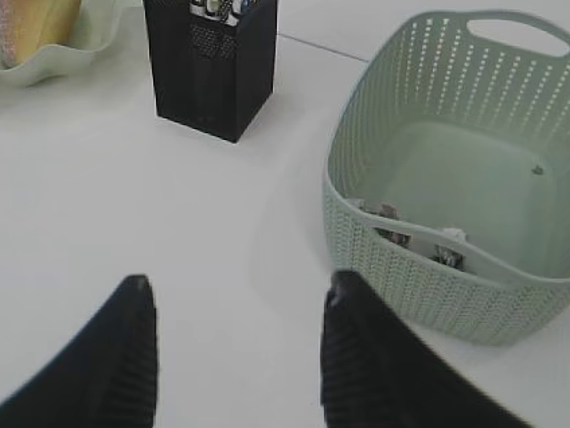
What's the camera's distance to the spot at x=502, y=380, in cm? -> 39.1cm from the camera.
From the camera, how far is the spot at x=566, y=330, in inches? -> It's 16.3in away.
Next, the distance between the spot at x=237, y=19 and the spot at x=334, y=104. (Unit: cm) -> Looks like 11.3cm.
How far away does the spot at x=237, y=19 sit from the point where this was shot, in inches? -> That's 18.3in.
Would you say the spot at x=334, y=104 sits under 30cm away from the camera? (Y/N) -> N
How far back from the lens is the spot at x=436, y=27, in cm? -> Roughly 46.8cm.
